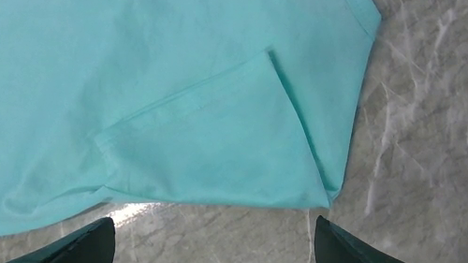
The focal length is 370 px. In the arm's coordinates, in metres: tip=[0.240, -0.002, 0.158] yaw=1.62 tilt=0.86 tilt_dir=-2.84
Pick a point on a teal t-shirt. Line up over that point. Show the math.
Teal t-shirt: pixel (83, 83)
Where the gripper would land: (273, 195)
Error right in the image ≈ -0.172 m
Error up in the image ≈ 0.098 m
Image right, in the arm's axes = (cos(yaw), sin(yaw)) = (cos(1.62), sin(1.62)) = (-0.049, 0.999)
Image up, in the arm's axes = (-sin(yaw), cos(yaw)) = (-0.999, -0.049)
Move = error right * image right + error up * image up = -0.172 * (-0.049, 0.999) + 0.098 * (-0.999, -0.049) = (-0.089, -0.177) m
Target = tip + move = (0.240, -0.002) + (-0.089, -0.177) = (0.151, -0.179) m
Distance to move = sqrt((-0.089)^2 + (-0.177)^2) = 0.198 m
Lined up already (within 0.02 m)? 0.198 >= 0.02, so no
